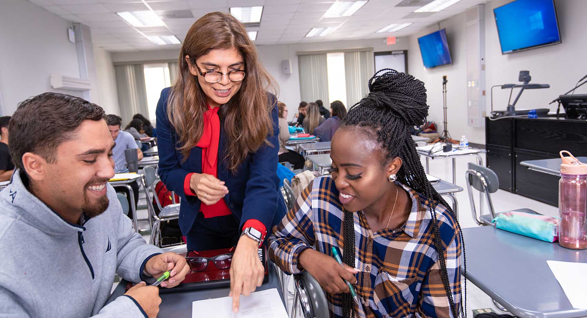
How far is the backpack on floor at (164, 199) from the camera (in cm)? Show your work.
Edge pixels: (158, 181), (169, 205)
True span ≈ 24.1 cm
Span in pixels = √((169 − 158)² + (205 − 181)²) = 26 px
Focal length ≈ 390 px
Depth = focal length × true span / span in pixels = 390 × 24.1 / 26 = 361.5 cm
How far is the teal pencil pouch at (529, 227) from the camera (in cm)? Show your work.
Edge pixels: (492, 220), (557, 230)
True span ≈ 24.0 cm
Span in pixels = √((557 − 492)² + (230 − 220)²) = 66 px
Depth = focal length × true span / span in pixels = 390 × 24.0 / 66 = 141.8 cm
